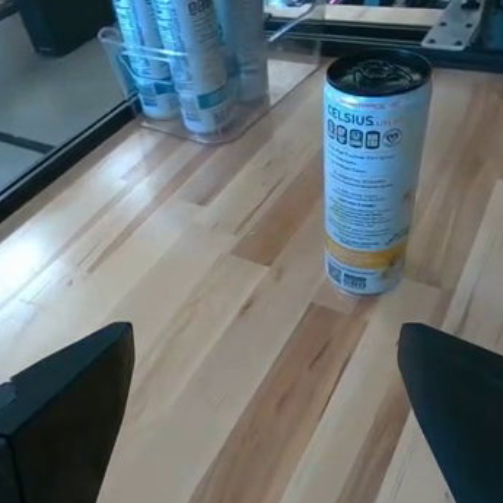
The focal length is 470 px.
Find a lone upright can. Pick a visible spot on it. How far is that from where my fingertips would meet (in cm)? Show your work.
Where the fingertips would meet: pixel (274, 346), depth ≈ 11.0 cm
Lone upright can: pixel (373, 171), depth ≈ 26.2 cm
Forward = object depth - fingertip depth = 26.2 - 11.0 = 15.2 cm
Right of the fingertips ≈ 6.9 cm
Down from the fingertips ≈ -7.0 cm
Straight-line distance = sqrt(forward^2 + right^2 + down^2) = sqrt(15.2^2 + 6.9^2 + (-7.0)^2) = 18.1 cm
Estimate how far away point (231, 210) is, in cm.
43.0
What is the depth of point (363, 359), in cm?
30.4
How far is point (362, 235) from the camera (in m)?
0.298
